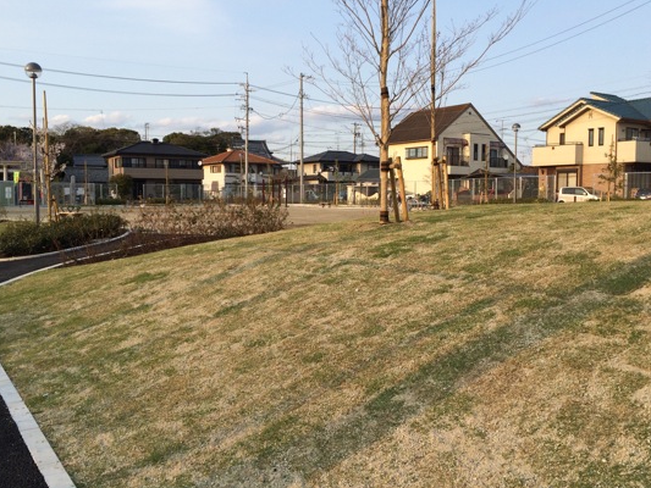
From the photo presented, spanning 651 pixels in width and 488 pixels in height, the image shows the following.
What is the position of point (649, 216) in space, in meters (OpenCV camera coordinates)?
(4.58, -0.39, 7.88)

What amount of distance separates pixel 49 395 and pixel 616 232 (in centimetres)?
659

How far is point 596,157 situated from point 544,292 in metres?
39.3

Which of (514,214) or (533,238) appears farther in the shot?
(514,214)

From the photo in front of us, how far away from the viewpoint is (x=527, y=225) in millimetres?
8384

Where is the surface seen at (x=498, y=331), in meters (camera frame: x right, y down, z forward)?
(1.42, 0.71, 4.55)

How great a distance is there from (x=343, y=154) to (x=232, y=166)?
17812 millimetres

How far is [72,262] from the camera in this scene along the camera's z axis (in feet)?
45.8

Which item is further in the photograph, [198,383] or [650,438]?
[198,383]

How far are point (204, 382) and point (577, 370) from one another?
303cm

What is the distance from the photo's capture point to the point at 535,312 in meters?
4.73

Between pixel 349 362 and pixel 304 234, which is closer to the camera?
pixel 349 362

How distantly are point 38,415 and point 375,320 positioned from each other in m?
3.16

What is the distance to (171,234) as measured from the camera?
16578mm

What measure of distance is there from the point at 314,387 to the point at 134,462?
1405 mm

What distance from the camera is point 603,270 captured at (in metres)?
5.41

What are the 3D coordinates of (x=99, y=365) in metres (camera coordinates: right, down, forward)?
(-2.41, 1.30, 5.87)

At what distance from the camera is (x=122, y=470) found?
3749 mm

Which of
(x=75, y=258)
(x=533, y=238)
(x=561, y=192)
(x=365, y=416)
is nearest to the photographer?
(x=365, y=416)

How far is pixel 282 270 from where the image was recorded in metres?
7.95

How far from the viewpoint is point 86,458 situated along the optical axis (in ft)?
13.1

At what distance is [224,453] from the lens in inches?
147

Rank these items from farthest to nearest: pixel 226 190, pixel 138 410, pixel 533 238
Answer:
pixel 226 190
pixel 533 238
pixel 138 410
